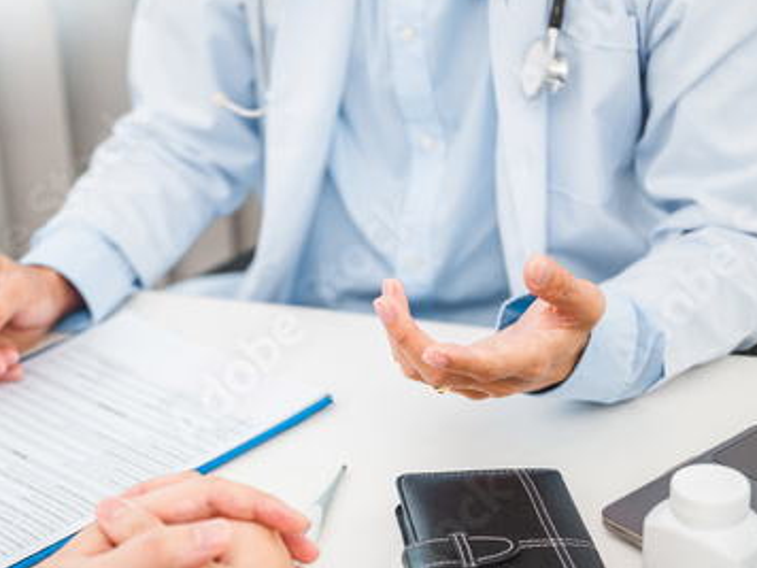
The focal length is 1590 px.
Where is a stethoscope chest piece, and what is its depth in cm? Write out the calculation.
Position in the image: (543, 69)
Edge pixels: (536, 96), (551, 39)
Span in pixels = √((551 - 536)² + (96 - 39)²) = 59 px
Real span ≈ 4.5 cm
Distance from the camera = focal length · real span / span in pixels = 1590 · 4.5 / 59 = 121.3 cm
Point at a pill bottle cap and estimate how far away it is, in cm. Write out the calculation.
Position in the image: (711, 494)
Edge pixels: (670, 490), (749, 500)
Span in pixels = √((749 - 670)² + (500 - 490)²) = 80 px
Real span ≈ 3.9 cm
Distance from the camera = focal length · real span / span in pixels = 1590 · 3.9 / 80 = 77.5 cm
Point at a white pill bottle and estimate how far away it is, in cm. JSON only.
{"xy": [709, 560], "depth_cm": 78.9}
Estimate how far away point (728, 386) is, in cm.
104.8
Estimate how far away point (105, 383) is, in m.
1.10
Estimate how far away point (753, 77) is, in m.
1.13
